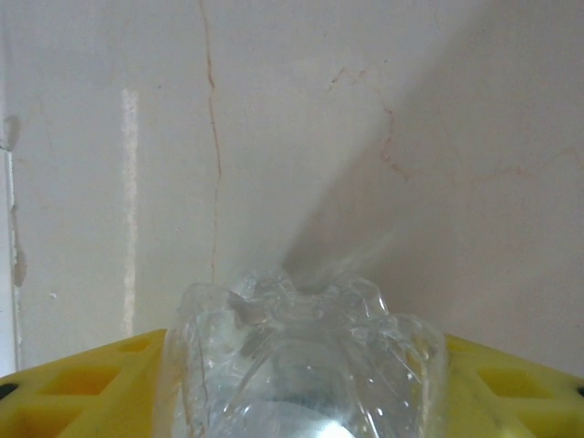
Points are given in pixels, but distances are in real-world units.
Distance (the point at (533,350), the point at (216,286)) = 10.2 cm
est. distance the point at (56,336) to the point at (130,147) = 5.7 cm
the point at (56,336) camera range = 9.9 cm
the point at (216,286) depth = 10.1 cm
